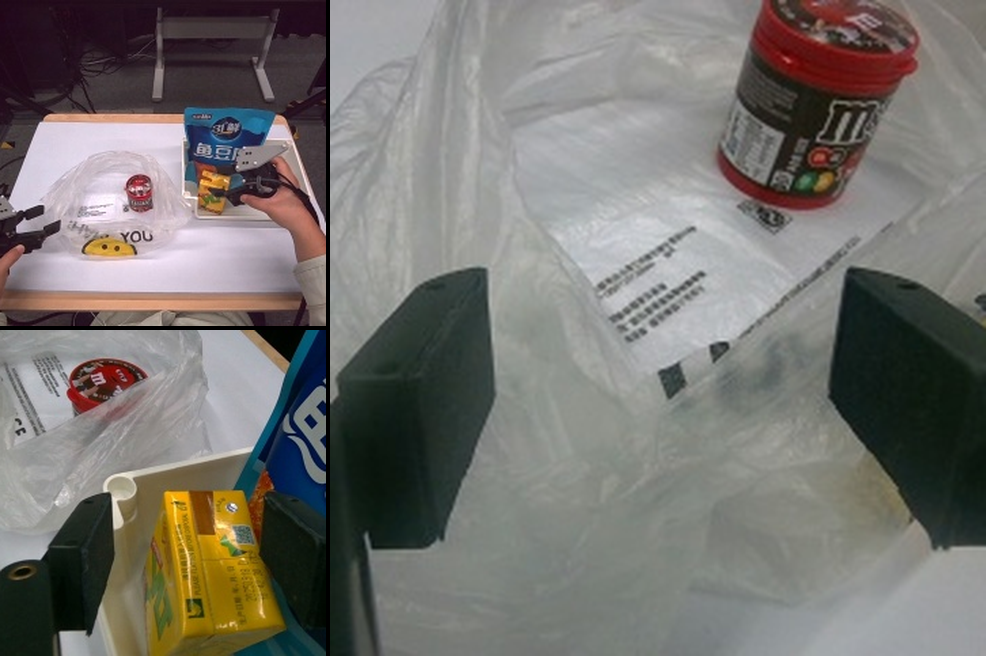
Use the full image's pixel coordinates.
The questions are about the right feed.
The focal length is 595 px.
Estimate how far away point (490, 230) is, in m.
0.164
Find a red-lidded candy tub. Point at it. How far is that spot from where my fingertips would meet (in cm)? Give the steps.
Where the fingertips would meet: at (651, 302), depth ≈ 10.8 cm
Red-lidded candy tub: at (818, 97), depth ≈ 23.3 cm
Forward = object depth − fingertip depth = 23.3 − 10.8 = 12.5 cm
Right of the fingertips ≈ 7.1 cm
Down from the fingertips ≈ -8.6 cm
Straight-line distance = √(forward² + right² + down²) = √(12.5² + 7.1² + (-8.6)²) = 16.8 cm
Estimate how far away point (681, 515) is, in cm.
13.0
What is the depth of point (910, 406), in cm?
8.8
